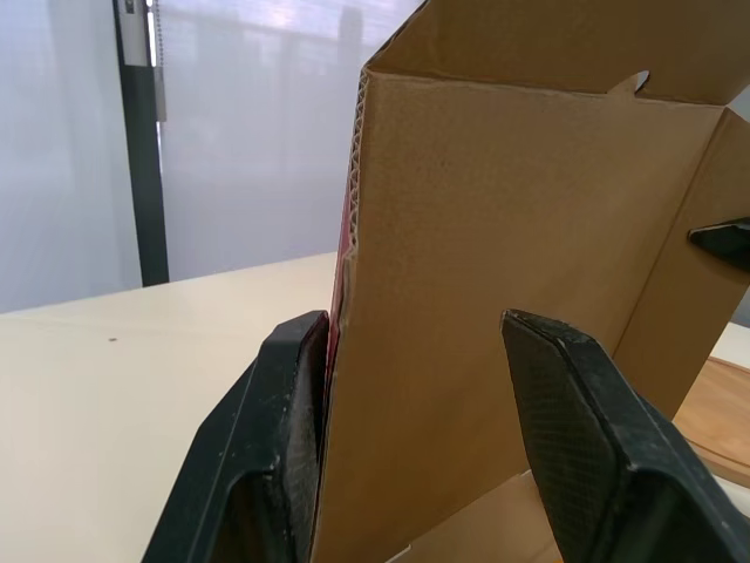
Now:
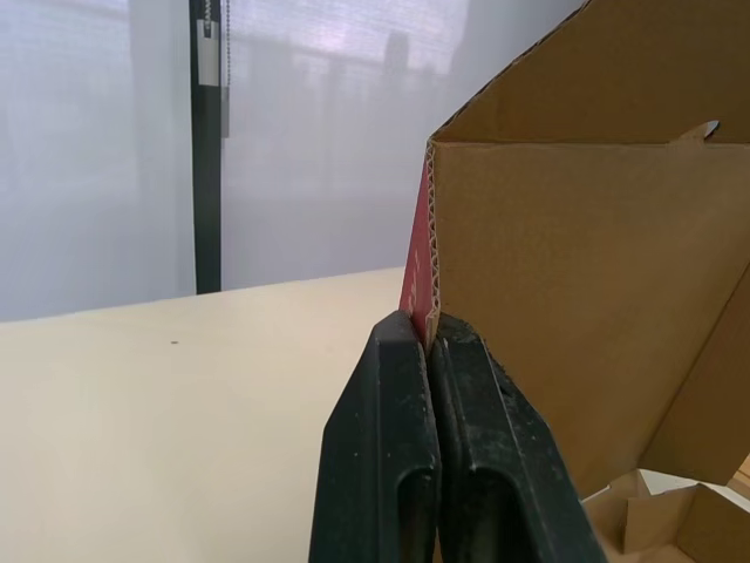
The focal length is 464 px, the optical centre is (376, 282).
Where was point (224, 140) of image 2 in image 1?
[161, 123]
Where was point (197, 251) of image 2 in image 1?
[140, 242]
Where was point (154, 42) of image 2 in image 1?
[72, 19]
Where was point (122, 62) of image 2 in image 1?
[37, 41]
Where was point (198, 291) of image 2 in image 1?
[144, 284]
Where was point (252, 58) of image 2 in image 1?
[185, 35]
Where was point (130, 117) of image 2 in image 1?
[53, 102]
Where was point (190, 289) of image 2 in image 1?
[134, 282]
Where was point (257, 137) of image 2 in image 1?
[196, 120]
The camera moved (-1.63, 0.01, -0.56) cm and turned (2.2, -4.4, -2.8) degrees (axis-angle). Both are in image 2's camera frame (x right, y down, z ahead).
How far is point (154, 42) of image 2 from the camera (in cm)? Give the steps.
In image 1: (72, 19)
Lens distortion: small
With the camera's turn undone = (72, 19) rotated by (-2.2, 4.4, 2.8) degrees = (138, 40)
Shift in x = 138 − 154 = -16 px
Pixels from centre = 138 − 376 = -238 px
Depth = (focal length × move right − pixels from centre × move ahead) ÷ shift = (464 × (-1.63) − (-238) × (-0.56)) ÷ (-16) = (-756.32 − 133.28) ÷ (-16) = -889.6 ÷ (-16) = 55.6 cm
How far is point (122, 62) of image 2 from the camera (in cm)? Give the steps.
In image 1: (37, 41)
Lens distortion: small
With the camera's turn undone = (37, 41) rotated by (-2.2, 4.4, 2.8) degrees = (105, 60)
Shift in x = 105 − 122 = -17 px
Pixels from centre = 105 − 376 = -271 px
Depth = (focal length × move right − pixels from centre × move ahead) ÷ shift = (464 × (-1.63) − (-271) × (-0.56)) ÷ (-17) = (-756.32 − 151.76) ÷ (-17) = -908.08 ÷ (-17) = 53.4 cm
